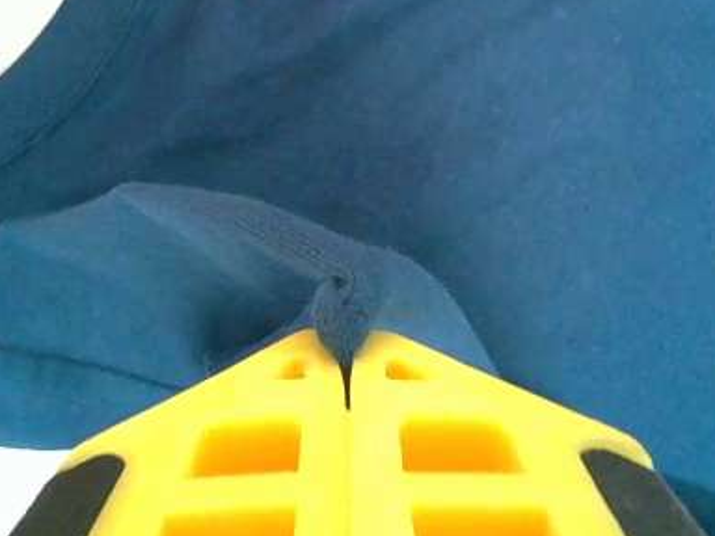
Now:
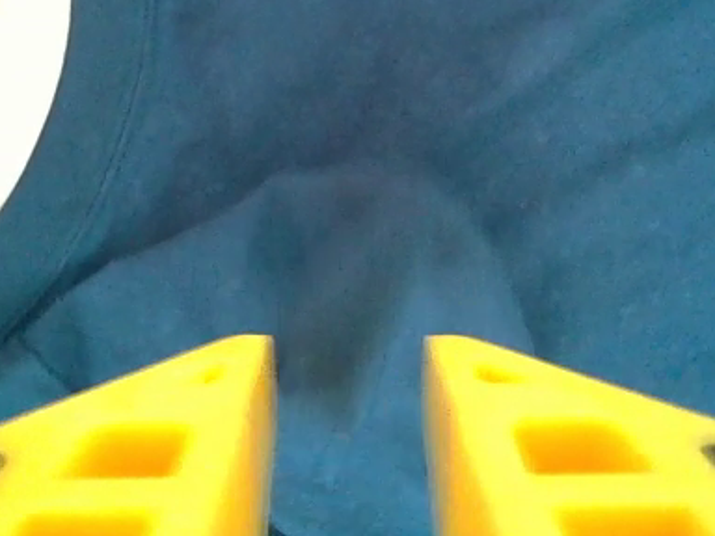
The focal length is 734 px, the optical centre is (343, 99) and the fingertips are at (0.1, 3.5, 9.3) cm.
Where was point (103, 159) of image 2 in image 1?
out of view
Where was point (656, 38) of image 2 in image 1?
out of view
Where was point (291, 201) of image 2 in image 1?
[281, 36]
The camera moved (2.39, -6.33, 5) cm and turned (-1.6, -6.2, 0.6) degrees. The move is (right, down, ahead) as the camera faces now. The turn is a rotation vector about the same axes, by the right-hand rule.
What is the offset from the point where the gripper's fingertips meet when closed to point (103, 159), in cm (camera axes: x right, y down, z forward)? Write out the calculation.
Match in image 1: out of view, so can't triangulate
Estimated depth ≈ 21.4 cm
Right of the camera = (x - centre x) * depth / focal length = (103 - 343) * 21.4 / 734 = -7.0 cm
Down from the camera = (y - centre y) * depth / focal length = (159 - 99) * 21.4 / 734 = 1.7 cm
From the fingertips = (right, down, depth) - fingertips = (-7.0, 1.7, 21.4) - (0.1, 3.5, 9.3) = (-7.1, -1.8, 12.1) cm
Is that point where the fingertips would close? no
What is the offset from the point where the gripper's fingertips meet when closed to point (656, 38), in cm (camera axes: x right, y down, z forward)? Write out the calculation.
Match in image 1: out of view, so can't triangulate
Estimated depth ≈ 22.2 cm
Right of the camera = (x - centre x) * depth / focal length = (656 - 343) * 22.2 / 734 = 9.5 cm
Down from the camera = (y - centre y) * depth / focal length = (38 - 99) * 22.2 / 734 = -1.8 cm
From the fingertips = (right, down, depth) - fingertips = (9.5, -1.8, 22.2) - (0.1, 3.5, 9.3) = (9.4, -5.3, 12.9) cm
Is that point where the fingertips would close? no
